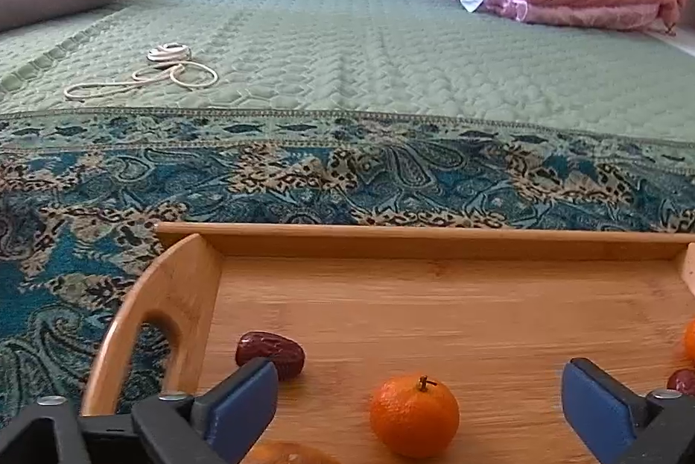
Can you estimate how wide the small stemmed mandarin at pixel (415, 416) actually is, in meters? 0.036
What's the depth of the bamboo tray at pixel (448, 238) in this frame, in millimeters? 335
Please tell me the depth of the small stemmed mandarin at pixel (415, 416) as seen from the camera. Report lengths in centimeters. 20.8
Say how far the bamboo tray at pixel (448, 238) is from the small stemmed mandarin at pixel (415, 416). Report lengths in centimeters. 14.5
